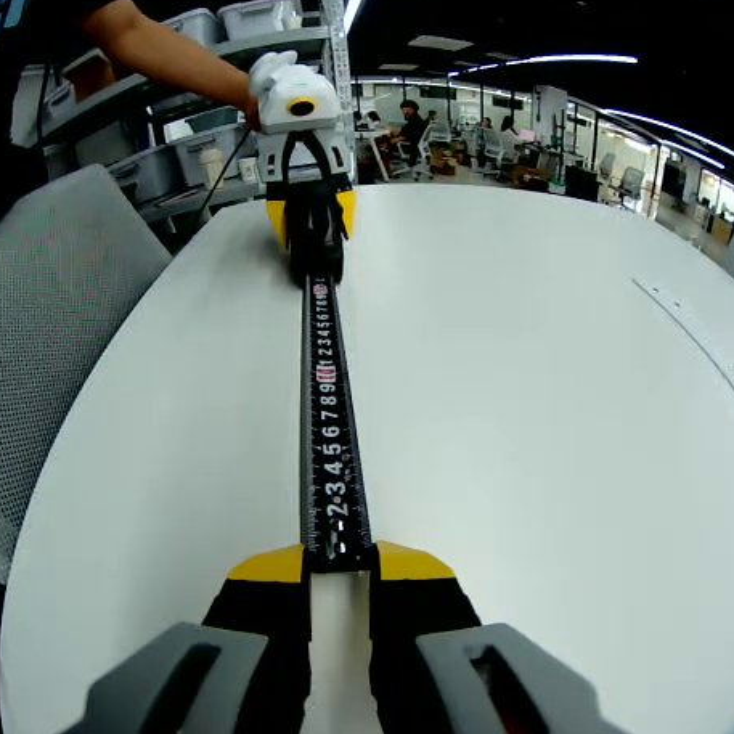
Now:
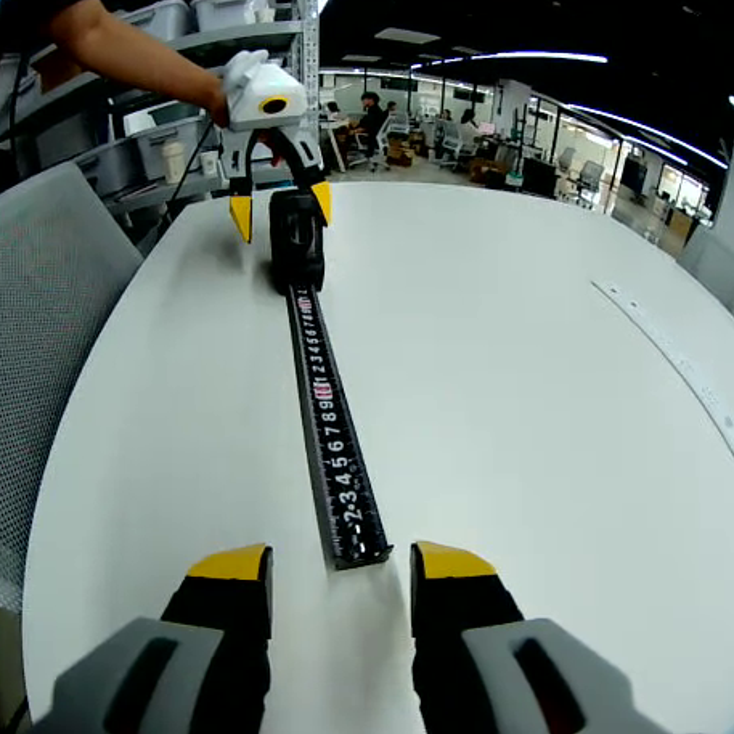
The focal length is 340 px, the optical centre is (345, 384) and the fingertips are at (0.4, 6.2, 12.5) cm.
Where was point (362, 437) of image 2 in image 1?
[364, 426]
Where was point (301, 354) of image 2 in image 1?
[307, 337]
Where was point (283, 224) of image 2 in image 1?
[297, 211]
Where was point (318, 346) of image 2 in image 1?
[328, 329]
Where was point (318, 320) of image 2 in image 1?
[333, 306]
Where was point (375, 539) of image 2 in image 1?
[359, 540]
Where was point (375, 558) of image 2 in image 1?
[355, 560]
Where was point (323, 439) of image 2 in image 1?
[317, 423]
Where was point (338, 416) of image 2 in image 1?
[338, 400]
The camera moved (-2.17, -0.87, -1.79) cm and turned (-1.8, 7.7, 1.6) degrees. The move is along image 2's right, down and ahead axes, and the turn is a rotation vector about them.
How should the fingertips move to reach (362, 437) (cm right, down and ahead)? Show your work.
Same point in image 1: (364, 426)
Lens distortion: small
With the camera's turn undone = (364, 426) rotated by (1.8, -7.7, -1.6) degrees = (319, 415)
Shift in x = 319 - 362 = -43 px
Pixels from centre = 319 - 345 = -26 px
Depth = (focal length × move right - pixels from centre × move ahead) / shift = (340 × (-2.17) - (-26) × (-1.79)) / (-43) = (-737.8 - 46.54) / (-43) = -784.34 / (-43) = 18.2 cm
Right of the camera = (x - centre x) × depth / focal length = (362 - 345) × 18.2 / 340 = 0.9 cm
Down from the camera = (y - centre y) × depth / focal length = (437 - 384) × 18.2 / 340 = 2.8 cm
Offset = (right, down, depth) - fingertips = (0.9, 2.8, 18.2) - (0.4, 6.2, 12.5) = (0.5, -3.4, 5.7) cm
Would closing now pinch that exact spot? no
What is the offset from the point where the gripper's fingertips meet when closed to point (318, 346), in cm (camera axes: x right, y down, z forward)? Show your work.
Same point in image 1: (328, 329)
Lens distortion: small
With the camera's turn undone = (328, 329) rotated by (1.8, -7.7, -1.6) degrees = (280, 318)
Shift in x = 280 - 318 = -38 px
Pixels from centre = 280 - 345 = -65 px
Depth = (focal length × move right - pixels from centre × move ahead) / shift = (340 × (-2.17) - (-65) × (-1.79)) / (-38) = (-737.8 - 116.35) / (-38) = -854.15 / (-38) = 22.5 cm
Right of the camera = (x - centre x) × depth / focal length = (318 - 345) × 22.5 / 340 = -1.8 cm
Down from the camera = (y - centre y) × depth / focal length = (346 - 384) × 22.5 / 340 = -2.5 cm
Offset = (right, down, depth) - fingertips = (-1.8, -2.5, 22.5) - (0.4, 6.2, 12.5) = (-2.2, -8.7, 10.0) cm
Would closing now pinch that exact spot? no
